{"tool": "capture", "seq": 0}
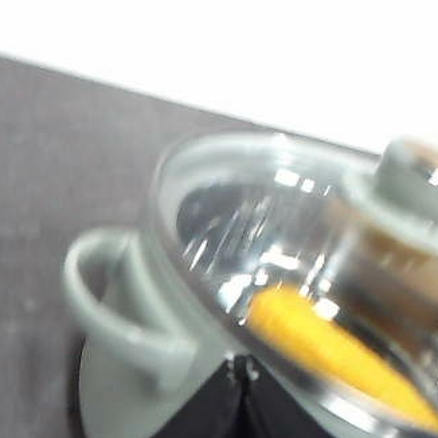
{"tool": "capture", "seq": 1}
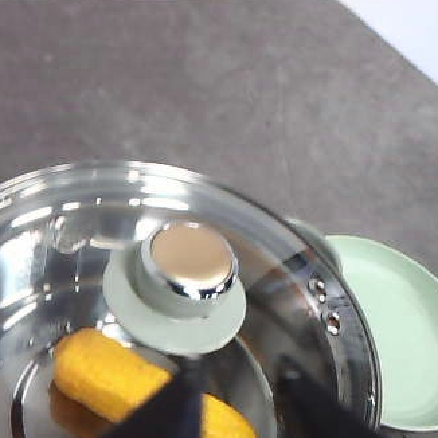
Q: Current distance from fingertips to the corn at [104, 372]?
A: I estimate 0.235 meters.
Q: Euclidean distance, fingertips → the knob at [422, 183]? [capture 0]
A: About 0.165 meters straight-line.
